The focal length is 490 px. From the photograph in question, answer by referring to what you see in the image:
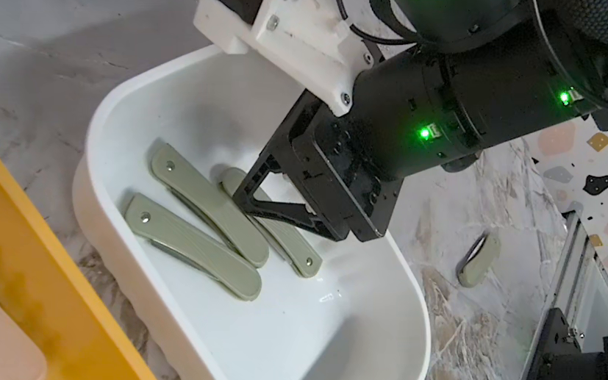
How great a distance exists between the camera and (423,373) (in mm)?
328

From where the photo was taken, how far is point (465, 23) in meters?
0.171

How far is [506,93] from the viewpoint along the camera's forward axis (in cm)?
20.0

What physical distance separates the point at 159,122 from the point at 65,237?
0.089 metres

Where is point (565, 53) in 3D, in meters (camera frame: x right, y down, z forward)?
(0.098, -0.048, 0.181)

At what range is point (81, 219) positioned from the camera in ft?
0.863

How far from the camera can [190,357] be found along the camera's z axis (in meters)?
0.243

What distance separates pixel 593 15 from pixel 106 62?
0.886 ft

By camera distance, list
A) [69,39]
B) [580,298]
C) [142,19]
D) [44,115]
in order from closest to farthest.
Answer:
[44,115]
[69,39]
[142,19]
[580,298]

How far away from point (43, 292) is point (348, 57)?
0.175 meters

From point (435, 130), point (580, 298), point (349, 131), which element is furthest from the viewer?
point (580, 298)

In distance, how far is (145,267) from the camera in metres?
0.227

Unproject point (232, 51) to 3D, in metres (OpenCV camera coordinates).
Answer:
(-0.035, -0.065, 0.247)

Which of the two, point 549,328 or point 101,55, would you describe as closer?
point 101,55

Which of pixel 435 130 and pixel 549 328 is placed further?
pixel 549 328

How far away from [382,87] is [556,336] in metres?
0.495

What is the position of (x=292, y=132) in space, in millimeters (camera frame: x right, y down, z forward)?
(-6, -27, 253)

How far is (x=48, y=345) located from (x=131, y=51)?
178 millimetres

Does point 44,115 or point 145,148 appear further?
point 145,148

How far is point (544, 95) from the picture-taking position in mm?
193

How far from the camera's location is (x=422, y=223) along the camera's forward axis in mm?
491

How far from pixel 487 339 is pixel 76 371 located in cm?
40.7

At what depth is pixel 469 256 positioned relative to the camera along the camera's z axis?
0.530 metres
